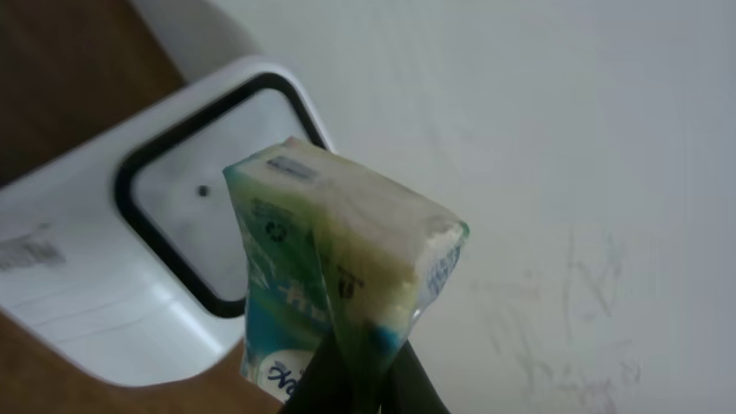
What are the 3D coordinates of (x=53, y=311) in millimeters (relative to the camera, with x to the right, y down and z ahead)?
(-107, 36, 128)

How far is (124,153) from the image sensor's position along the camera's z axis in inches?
4.62

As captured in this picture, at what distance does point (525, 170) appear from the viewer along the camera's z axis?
0.699 ft

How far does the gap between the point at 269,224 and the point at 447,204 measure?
0.546 feet

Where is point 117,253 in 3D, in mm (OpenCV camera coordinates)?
(-78, 14, 118)

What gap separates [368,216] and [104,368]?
135 mm

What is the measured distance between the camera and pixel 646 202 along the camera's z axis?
0.206m

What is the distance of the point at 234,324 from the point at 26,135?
0.378 feet

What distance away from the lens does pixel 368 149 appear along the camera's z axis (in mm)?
231

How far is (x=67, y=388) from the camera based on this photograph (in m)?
0.152

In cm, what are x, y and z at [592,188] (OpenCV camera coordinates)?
(12.3, -1.0, 20.9)

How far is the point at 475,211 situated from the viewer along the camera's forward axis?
0.238 metres

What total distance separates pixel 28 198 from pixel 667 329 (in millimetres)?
345

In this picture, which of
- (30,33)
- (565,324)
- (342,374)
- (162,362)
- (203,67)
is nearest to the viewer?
(342,374)

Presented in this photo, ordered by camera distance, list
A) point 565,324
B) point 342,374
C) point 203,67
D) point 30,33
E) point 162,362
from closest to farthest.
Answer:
point 342,374 → point 162,362 → point 30,33 → point 203,67 → point 565,324

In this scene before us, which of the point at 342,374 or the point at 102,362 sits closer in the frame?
the point at 342,374

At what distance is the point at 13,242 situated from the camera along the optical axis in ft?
0.363

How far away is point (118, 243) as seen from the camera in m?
0.118

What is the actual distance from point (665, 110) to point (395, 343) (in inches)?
7.14

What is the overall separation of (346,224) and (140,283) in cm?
8.5

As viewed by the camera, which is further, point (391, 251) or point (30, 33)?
point (30, 33)

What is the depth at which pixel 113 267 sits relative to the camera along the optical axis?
119 millimetres

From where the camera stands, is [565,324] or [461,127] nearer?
[461,127]
